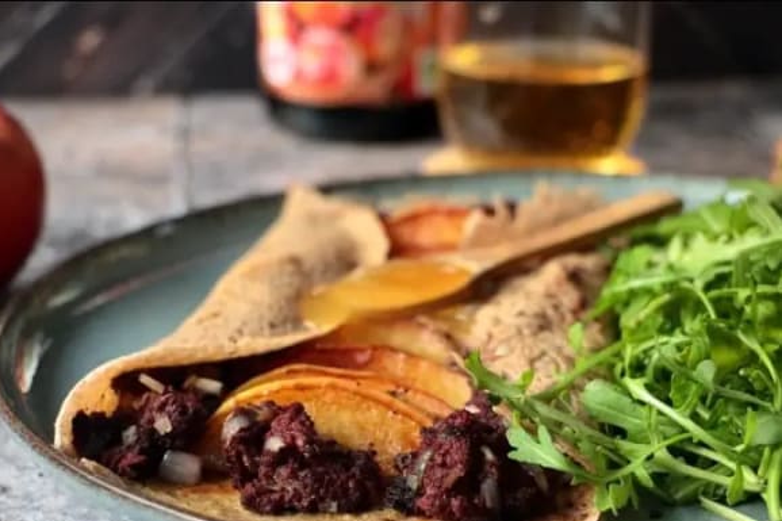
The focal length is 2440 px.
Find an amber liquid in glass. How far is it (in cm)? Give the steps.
Position in the image: (541, 99)
Edge pixels: (439, 96), (644, 99)
Apparent span = sqrt((644 - 439)^2 + (99 - 96)^2) = 205 px
True span: about 8.0 cm
Depth = focal length * true span / apparent span = 2440 * 8.0 / 205 = 95.2 cm
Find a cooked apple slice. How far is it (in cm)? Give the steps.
Position in the image: (334, 414)
Edge pixels: (218, 409), (432, 420)
Apparent span = sqrt((432 - 218)^2 + (420 - 409)^2) = 214 px
True span: about 5.9 cm
Depth = focal length * true span / apparent span = 2440 * 5.9 / 214 = 67.3 cm
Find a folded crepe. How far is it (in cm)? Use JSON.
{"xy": [273, 329], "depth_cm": 72.7}
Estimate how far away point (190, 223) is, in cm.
83.4
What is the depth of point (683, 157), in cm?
106.9
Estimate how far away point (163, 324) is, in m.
0.771
